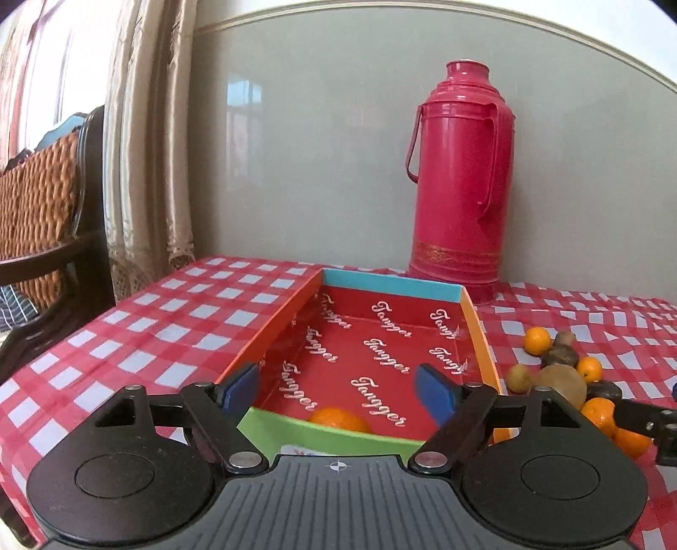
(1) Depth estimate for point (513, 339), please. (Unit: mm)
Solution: I'd say 341 millimetres.
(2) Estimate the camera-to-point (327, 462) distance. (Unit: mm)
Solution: Somewhere near 61 millimetres.
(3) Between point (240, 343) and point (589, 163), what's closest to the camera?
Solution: The closer one is point (240, 343).
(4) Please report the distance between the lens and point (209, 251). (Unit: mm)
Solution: 680 millimetres, roughly.
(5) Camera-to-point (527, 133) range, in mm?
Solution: That's 455 millimetres.
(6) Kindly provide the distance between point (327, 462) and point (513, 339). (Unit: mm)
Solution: The distance is about 354 millimetres.
